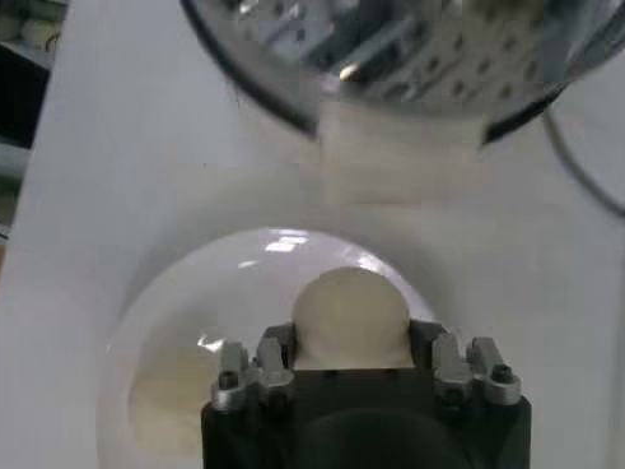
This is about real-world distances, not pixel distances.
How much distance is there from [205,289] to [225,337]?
47 millimetres

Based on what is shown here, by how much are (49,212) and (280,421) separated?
364 mm

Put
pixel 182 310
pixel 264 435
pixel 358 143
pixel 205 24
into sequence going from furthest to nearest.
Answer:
pixel 182 310 → pixel 205 24 → pixel 358 143 → pixel 264 435

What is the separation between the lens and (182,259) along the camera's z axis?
1.235 feet

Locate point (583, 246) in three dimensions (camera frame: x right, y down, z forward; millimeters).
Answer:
(276, 12, 406)

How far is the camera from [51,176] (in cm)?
41.0

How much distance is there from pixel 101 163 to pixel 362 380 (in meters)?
0.357

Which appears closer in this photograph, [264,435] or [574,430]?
[264,435]

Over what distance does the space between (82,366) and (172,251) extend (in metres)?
0.129

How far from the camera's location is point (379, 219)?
0.408 m

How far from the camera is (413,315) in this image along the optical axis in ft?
1.237

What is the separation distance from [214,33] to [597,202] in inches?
15.55

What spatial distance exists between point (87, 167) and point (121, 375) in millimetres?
195

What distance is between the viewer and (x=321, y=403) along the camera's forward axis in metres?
0.146

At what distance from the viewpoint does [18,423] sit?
0.383 meters

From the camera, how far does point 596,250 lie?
0.405 metres

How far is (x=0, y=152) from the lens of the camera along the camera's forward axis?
36.36 inches

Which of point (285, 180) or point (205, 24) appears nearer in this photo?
point (205, 24)

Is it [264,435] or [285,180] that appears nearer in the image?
[264,435]

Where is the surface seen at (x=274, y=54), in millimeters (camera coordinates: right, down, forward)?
(-22, -107, 254)

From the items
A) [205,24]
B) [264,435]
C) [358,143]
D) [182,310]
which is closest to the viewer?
[264,435]

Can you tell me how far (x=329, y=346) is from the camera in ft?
0.710

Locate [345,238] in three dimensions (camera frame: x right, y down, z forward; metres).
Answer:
(0.033, 0.004, 0.406)
